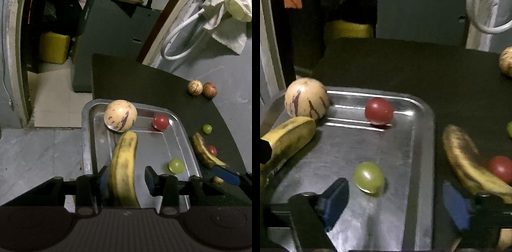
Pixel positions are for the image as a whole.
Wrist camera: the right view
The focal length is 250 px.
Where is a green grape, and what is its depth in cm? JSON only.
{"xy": [368, 177], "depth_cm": 20.7}
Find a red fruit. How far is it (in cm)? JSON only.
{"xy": [502, 169], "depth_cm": 21.2}
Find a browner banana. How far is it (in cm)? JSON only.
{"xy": [466, 161], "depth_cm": 21.2}
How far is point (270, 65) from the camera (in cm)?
81.9
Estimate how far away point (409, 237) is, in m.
0.179
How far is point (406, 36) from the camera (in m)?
1.101
